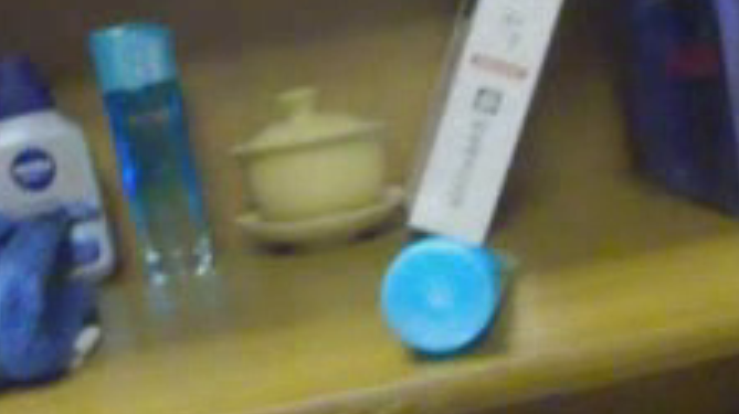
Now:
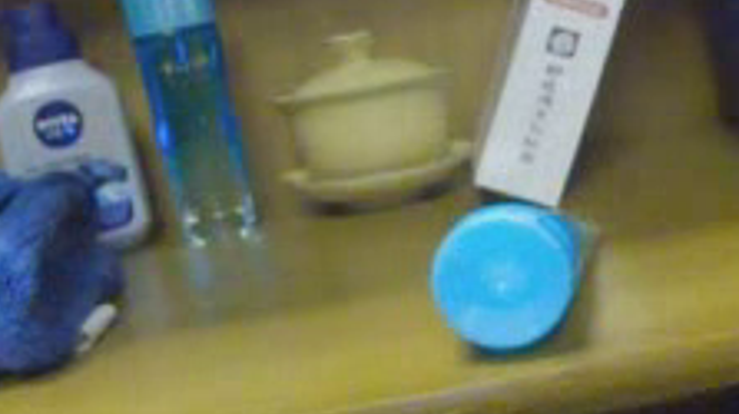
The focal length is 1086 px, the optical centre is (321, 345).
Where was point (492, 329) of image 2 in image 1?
[430, 335]
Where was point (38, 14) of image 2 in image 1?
[14, 68]
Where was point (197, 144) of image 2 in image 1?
[159, 189]
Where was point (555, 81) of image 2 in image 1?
[479, 134]
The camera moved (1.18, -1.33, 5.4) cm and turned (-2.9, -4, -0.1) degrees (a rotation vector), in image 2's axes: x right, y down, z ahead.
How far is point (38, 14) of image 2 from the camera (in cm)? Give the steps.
Match in image 1: (14, 68)
Lens distortion: too large to triangulate
Depth ≈ 46.9 cm
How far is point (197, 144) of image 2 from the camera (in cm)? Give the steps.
Match in image 1: (159, 189)
Lens distortion: too large to triangulate
Depth ≈ 47.3 cm
